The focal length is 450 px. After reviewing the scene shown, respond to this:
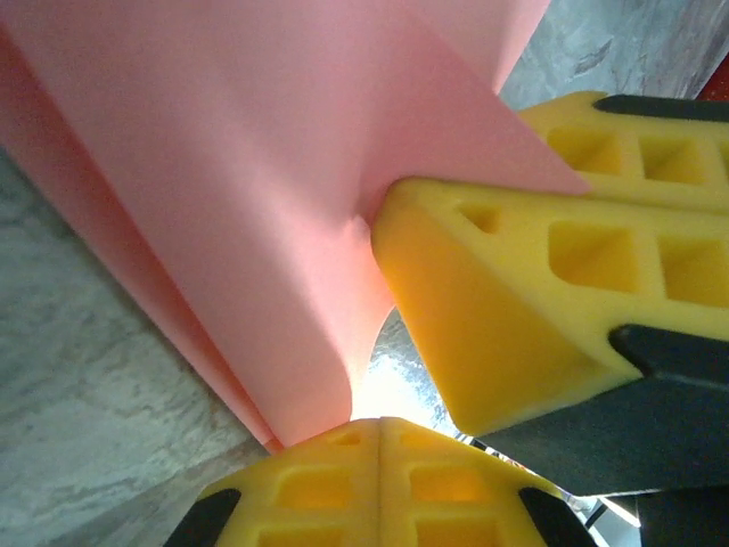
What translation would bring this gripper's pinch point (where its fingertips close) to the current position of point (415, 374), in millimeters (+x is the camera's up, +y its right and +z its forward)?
(4, 12, 44)

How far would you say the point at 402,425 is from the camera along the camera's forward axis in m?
0.084

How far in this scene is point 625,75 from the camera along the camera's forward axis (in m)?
0.160

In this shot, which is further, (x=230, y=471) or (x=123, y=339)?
(x=230, y=471)

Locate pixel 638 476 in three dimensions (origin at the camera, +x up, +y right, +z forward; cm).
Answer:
(-3.0, 4.0, 6.6)

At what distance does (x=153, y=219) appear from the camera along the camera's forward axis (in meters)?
0.044

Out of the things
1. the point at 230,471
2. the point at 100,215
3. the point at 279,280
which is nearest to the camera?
the point at 100,215

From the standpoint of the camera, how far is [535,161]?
61 millimetres

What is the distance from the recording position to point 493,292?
5.5cm

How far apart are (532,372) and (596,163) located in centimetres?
3.7

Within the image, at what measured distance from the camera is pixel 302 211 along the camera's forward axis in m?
0.059

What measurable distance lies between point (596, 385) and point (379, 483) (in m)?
0.033

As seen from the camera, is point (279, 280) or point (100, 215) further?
point (279, 280)

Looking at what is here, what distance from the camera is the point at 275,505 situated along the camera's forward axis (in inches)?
2.38

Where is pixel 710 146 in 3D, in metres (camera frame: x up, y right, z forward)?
(0.019, 0.050, 0.065)

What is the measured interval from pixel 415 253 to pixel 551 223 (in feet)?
0.062

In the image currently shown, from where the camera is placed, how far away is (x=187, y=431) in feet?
0.215

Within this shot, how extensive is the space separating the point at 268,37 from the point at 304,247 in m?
0.027

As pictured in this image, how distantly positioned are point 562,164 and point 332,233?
0.109 feet

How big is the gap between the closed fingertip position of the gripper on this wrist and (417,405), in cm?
6.6

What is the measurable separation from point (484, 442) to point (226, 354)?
43mm

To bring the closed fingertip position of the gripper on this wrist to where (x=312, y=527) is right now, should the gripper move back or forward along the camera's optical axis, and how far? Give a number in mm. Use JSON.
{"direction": "back", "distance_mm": 35}

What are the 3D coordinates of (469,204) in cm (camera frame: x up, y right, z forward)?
(1.0, 1.4, 6.1)

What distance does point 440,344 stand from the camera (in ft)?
0.222

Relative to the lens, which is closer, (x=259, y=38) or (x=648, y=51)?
(x=259, y=38)

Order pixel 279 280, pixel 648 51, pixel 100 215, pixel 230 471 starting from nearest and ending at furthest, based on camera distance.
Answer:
pixel 100 215 → pixel 279 280 → pixel 230 471 → pixel 648 51

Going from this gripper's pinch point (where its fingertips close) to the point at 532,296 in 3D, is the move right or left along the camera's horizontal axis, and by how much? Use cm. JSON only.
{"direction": "right", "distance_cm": 1.7}
